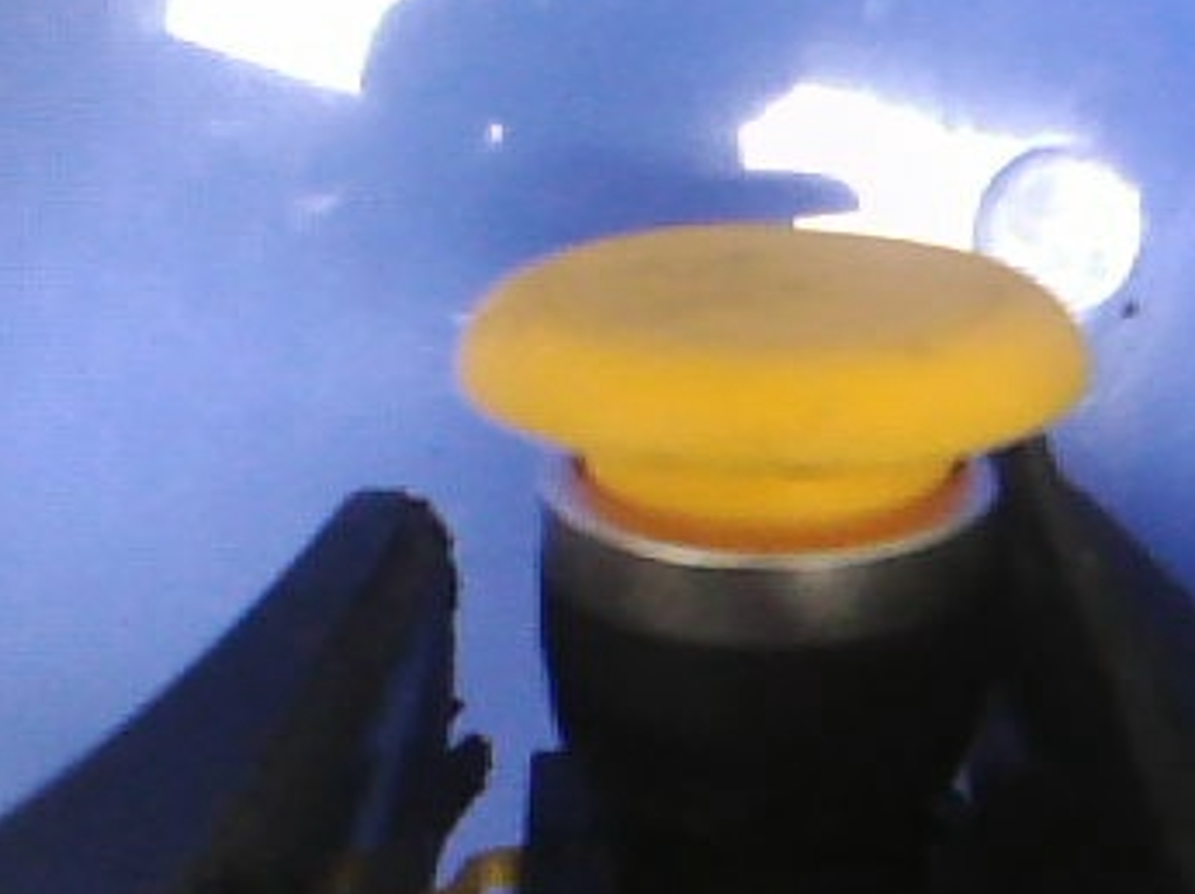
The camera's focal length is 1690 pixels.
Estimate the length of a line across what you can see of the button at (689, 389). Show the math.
Actual size ≈ 4.2 cm
Opposite edges: (465, 389), (1082, 389)
Apparent size = 1082 - 465 = 617 px
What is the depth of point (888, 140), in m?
0.159
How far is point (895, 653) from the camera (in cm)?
10.2
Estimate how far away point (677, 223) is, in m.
0.159
